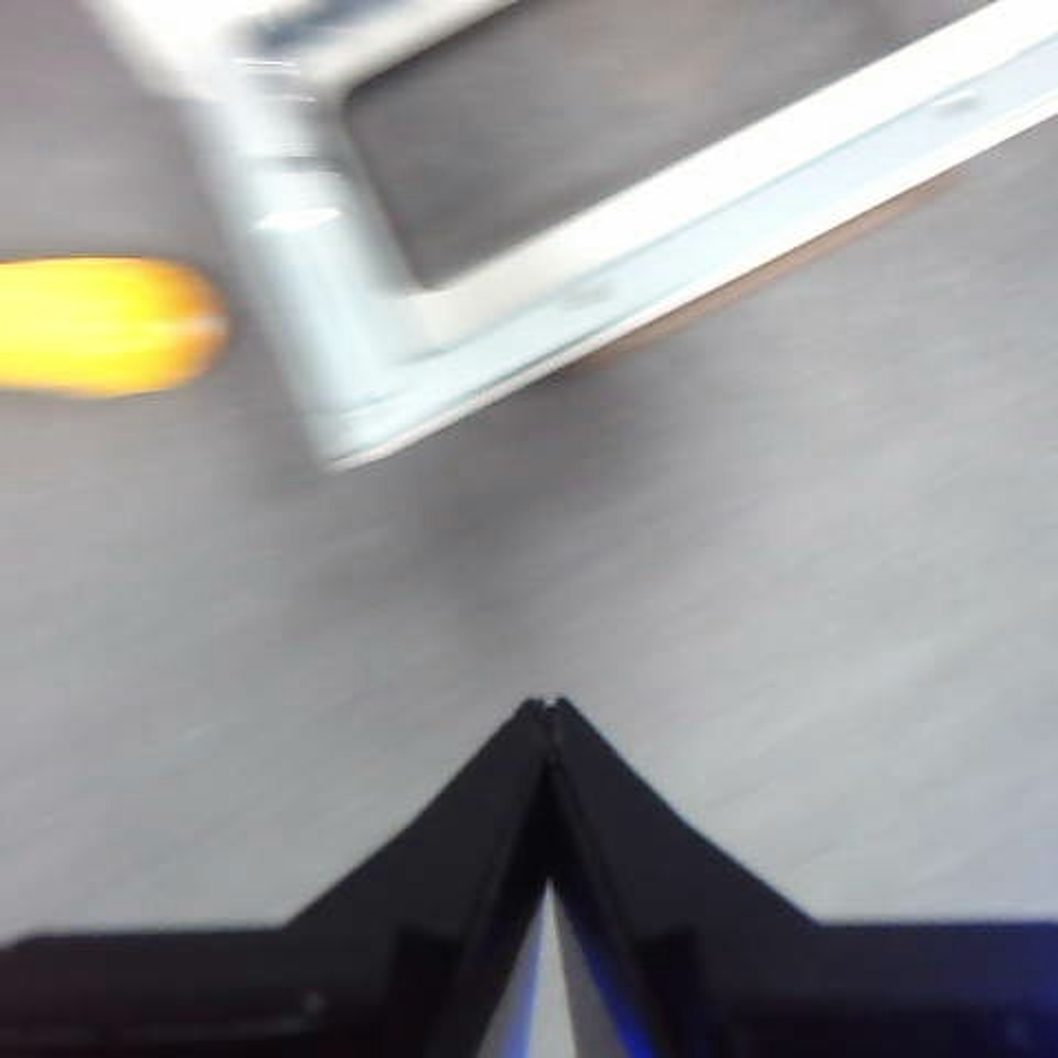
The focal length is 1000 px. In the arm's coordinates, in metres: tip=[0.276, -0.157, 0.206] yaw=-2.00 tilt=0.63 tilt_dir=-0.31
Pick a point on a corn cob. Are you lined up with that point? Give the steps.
Corn cob: pixel (23, 327)
Going straight down, the gripper lands at: (607, 790)
Error right in the picture: about -0.187 m
Error up in the picture: about 0.149 m
Picture right, in the arm's axes = (cos(yaw), sin(yaw)) = (cos(-2.00), sin(-2.00)) = (-0.416, -0.909)
Picture up, in the arm's axes = (-sin(yaw), cos(yaw)) = (0.909, -0.416)
Move = error right * picture right + error up * picture up = -0.187 * (-0.416, -0.909) + 0.149 * (0.909, -0.416) = (0.213, 0.108) m
New position = tip + move = (0.276, -0.157) + (0.213, 0.108) = (0.489, -0.049) m
Length of the move = sqrt(0.213^2 + 0.108^2) = 0.239 m
Lined up (within 0.02 m)? 0.239 >= 0.02, so no
